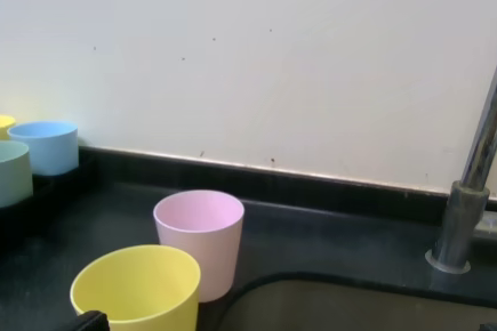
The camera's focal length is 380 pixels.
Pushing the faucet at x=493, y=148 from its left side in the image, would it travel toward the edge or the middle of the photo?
the edge
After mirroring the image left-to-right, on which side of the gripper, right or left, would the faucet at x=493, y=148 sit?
left
